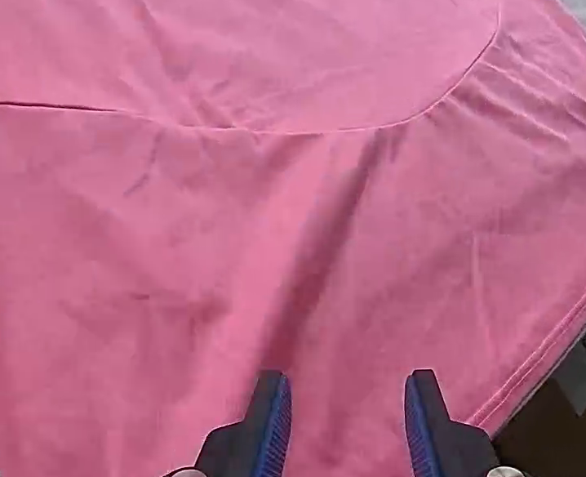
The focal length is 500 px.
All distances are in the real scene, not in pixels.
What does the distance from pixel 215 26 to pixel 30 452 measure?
0.189 metres

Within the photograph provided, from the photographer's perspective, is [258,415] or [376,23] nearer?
[258,415]

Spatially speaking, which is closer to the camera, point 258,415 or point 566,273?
point 258,415

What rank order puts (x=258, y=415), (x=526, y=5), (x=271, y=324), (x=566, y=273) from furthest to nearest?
1. (x=526, y=5)
2. (x=566, y=273)
3. (x=271, y=324)
4. (x=258, y=415)

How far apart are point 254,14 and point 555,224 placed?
185 mm

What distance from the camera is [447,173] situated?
22.1 centimetres

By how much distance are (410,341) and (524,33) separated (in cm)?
24.3

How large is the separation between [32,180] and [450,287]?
0.169 meters

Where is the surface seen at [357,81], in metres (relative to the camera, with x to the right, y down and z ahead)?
(0.029, -0.074, 0.228)

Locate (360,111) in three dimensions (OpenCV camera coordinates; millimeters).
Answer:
(29, -57, 219)

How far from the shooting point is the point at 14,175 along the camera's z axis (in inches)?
6.46

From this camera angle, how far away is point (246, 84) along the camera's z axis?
0.208 m

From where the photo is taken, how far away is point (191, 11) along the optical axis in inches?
8.51

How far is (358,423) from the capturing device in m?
0.165

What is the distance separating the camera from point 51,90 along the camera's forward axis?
18.1 centimetres

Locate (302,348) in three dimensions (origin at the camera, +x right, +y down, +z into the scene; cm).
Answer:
(0.3, 3.8, 17.1)

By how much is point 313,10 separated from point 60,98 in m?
0.133

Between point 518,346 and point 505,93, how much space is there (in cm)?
14.8

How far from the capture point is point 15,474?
0.125 metres

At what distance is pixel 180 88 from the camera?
199mm

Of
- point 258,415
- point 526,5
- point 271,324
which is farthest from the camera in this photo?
point 526,5

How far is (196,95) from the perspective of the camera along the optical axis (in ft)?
0.657

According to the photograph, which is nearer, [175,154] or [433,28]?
[175,154]
